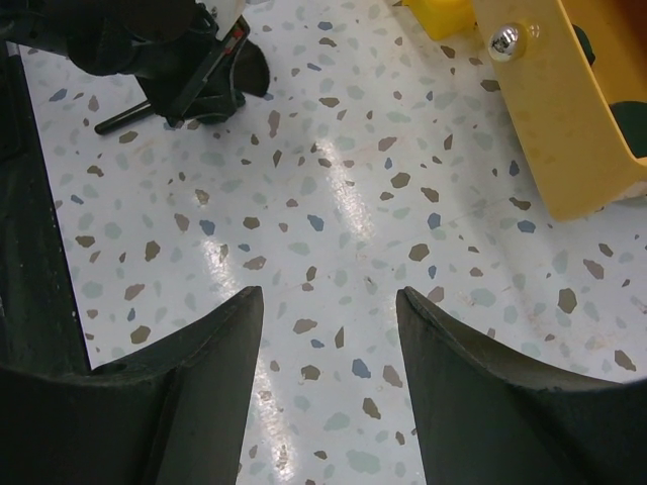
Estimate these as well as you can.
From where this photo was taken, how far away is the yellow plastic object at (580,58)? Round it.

20 cm

